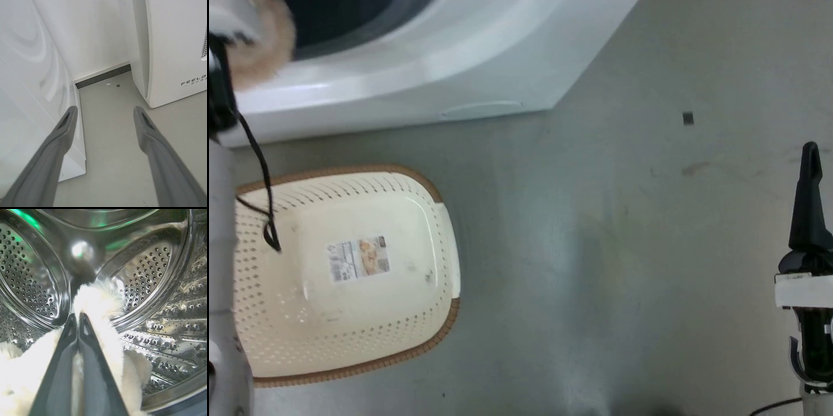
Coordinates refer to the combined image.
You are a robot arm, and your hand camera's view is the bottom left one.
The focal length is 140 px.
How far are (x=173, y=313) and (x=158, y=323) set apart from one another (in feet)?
0.139

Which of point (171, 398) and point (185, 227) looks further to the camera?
point (185, 227)

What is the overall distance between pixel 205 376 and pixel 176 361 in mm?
144

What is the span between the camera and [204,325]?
0.290 m

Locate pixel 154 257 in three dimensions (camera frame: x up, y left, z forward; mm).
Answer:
(152, -139, 407)

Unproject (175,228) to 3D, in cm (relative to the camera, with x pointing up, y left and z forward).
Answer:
(20.7, -17.6, 36.3)

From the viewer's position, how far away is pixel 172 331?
13.44 inches

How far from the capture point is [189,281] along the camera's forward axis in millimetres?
364

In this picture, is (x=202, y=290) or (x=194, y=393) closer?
(x=194, y=393)

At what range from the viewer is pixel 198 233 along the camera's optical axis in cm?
33.4

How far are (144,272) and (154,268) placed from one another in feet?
0.094

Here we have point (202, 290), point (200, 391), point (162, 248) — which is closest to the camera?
point (200, 391)

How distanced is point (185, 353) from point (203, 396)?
0.518 feet

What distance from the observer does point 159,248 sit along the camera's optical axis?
1.295ft

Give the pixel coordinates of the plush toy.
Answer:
[13, 375]

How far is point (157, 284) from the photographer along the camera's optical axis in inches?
17.06

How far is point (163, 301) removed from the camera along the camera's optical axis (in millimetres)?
418

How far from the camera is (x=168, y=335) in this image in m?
0.343
